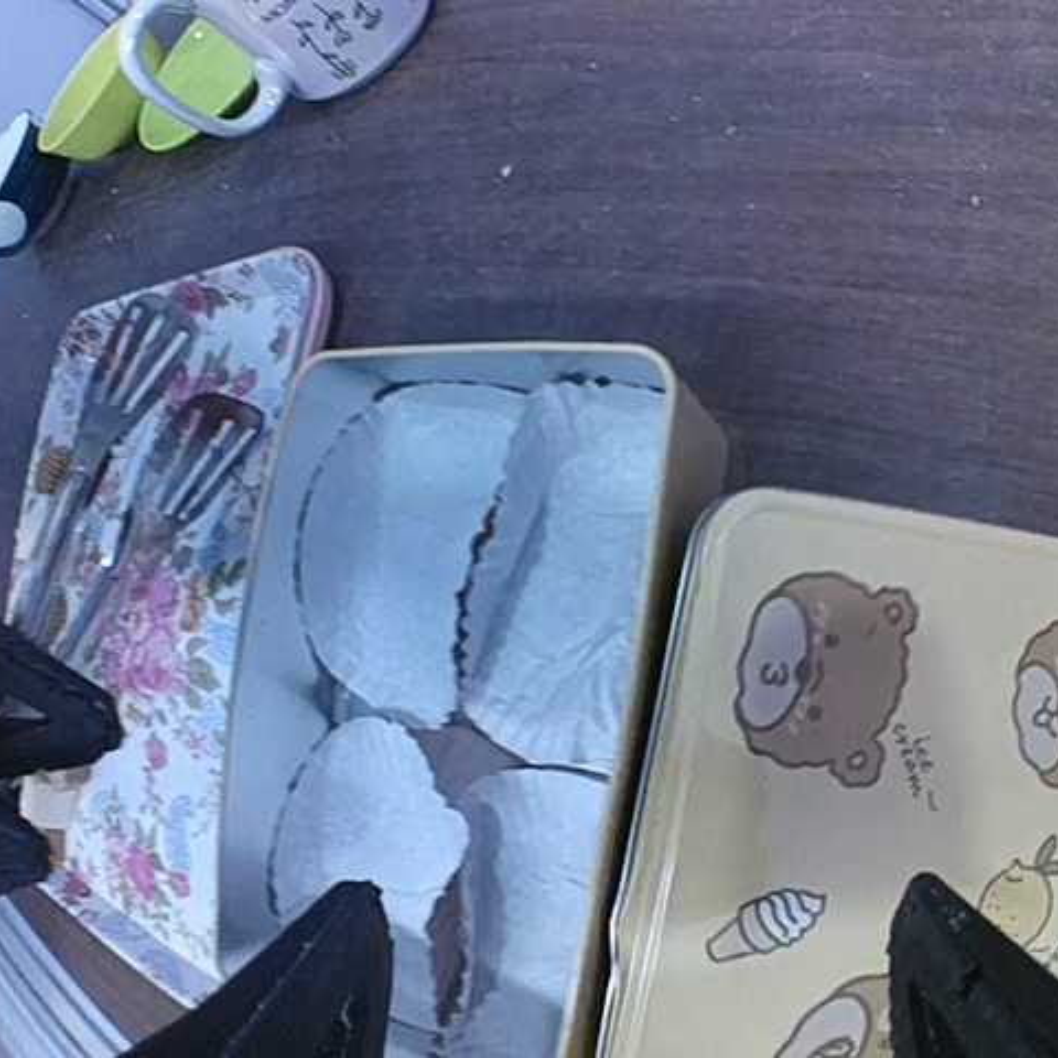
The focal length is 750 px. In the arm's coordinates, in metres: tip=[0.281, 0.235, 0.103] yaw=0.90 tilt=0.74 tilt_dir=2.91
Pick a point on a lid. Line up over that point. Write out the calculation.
Lid: pixel (904, 693)
Spot straight below the gripper: (731, 854)
Gap right in the picture ≈ 0.035 m
Gap up in the picture ≈ 0.032 m
Picture right, in the arm's axes = (cos(yaw), sin(yaw)) = (cos(0.90), sin(0.90)) = (0.622, 0.783)
Picture up, in the arm's axes = (-sin(yaw), cos(yaw)) = (-0.783, 0.622)
Move = gap right · picture right + gap up · picture up = 0.035 · (0.622, 0.783) + 0.032 · (-0.783, 0.622) = (-0.003, 0.047) m
Goal = tip + move = (0.281, 0.235) + (-0.003, 0.047) = (0.278, 0.282) m
Distance to move = √((-0.003)² + 0.047²) = 0.047 m
Already lined up (within 0.02 m)? 0.047 ≥ 0.02, so no
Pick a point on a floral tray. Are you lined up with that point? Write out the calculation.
Floral tray: pixel (135, 880)
Spot straight below the gripper: (731, 854)
Gap right in the picture ≈ -0.264 m
Gap up in the picture ≈ -0.054 m
Picture right, in the arm's axes = (cos(yaw), sin(yaw)) = (cos(0.90), sin(0.90)) = (0.622, 0.783)
Picture up, in the arm's axes = (-sin(yaw), cos(yaw)) = (-0.783, 0.622)
Move = gap right · picture right + gap up · picture up = -0.264 · (0.622, 0.783) + (-0.054) · (-0.783, 0.622) = (-0.122, -0.240) m
Goal = tip + move = (0.281, 0.235) + (-0.122, -0.240) = (0.159, -0.005) m
Distance to move = √((-0.122)² + (-0.240)²) = 0.269 m
Lined up (within 0.02 m)? 0.269 ≥ 0.02, so no
